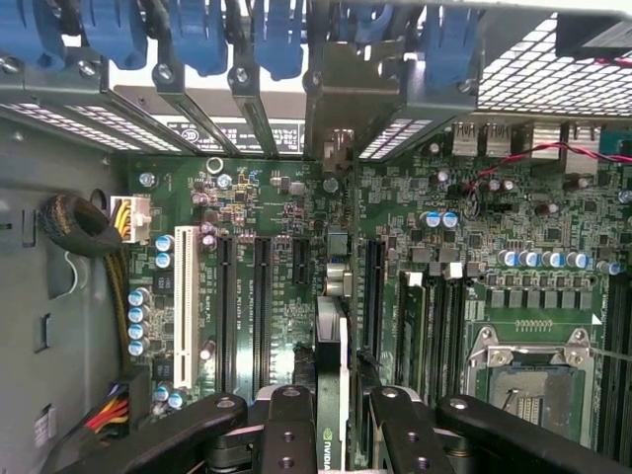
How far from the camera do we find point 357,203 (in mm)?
211

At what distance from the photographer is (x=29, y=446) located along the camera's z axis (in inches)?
5.91

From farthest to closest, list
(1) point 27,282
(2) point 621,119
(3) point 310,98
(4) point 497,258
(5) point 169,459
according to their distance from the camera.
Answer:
(4) point 497,258
(2) point 621,119
(1) point 27,282
(3) point 310,98
(5) point 169,459

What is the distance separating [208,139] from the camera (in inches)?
6.74

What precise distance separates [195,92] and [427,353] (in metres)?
0.183

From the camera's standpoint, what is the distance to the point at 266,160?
0.214 m

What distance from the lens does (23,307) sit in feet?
0.475

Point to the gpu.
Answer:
[332, 395]

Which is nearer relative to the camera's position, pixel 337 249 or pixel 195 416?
pixel 195 416

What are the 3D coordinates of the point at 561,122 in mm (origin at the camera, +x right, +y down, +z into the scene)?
(120, -58, 188)

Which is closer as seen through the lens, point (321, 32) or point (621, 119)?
point (321, 32)

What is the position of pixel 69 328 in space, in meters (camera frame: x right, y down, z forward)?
(-0.111, 0.039, 0.174)

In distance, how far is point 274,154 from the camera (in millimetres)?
203

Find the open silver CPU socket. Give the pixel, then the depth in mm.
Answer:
(528,370), 224 mm

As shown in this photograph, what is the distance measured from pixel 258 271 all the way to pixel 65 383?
102mm

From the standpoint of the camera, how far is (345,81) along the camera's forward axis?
107mm

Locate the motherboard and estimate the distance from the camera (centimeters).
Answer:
[296,217], 21.6 centimeters

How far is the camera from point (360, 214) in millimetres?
217

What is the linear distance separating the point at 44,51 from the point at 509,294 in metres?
0.228

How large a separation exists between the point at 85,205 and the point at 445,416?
0.161 m
